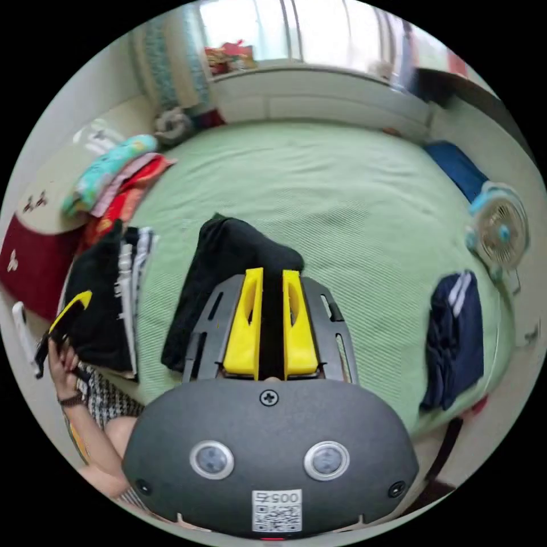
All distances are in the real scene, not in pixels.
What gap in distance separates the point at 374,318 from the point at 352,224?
252 mm

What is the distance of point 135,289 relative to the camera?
13.62 inches

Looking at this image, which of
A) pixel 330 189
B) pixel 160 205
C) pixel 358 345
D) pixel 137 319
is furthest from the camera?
pixel 160 205

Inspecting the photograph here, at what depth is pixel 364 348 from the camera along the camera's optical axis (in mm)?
272

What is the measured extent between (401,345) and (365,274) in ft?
0.59

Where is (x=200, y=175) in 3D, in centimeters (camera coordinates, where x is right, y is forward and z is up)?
(-35.3, 60.3, 47.4)

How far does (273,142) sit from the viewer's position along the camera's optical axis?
2.331 feet

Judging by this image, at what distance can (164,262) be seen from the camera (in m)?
0.40

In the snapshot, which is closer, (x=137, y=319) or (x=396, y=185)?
(x=137, y=319)

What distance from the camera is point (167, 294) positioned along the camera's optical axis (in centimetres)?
36.1

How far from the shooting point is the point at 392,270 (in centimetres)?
32.5

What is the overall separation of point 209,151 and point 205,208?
615 millimetres

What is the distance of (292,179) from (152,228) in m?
0.56

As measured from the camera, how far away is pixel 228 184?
1.727ft

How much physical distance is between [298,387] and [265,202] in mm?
491

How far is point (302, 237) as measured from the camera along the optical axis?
1.284 feet

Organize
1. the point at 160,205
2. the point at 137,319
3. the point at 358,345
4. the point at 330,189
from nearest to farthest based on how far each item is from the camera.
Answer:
the point at 358,345, the point at 137,319, the point at 330,189, the point at 160,205

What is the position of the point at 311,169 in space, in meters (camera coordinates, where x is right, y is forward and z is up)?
(0.142, 0.538, 0.429)

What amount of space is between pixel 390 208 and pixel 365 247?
0.21 meters

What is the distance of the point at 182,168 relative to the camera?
2.263ft

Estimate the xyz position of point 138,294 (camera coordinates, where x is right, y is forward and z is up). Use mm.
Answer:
(-406, 364, -48)

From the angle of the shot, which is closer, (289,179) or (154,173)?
(289,179)

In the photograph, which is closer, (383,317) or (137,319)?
(383,317)
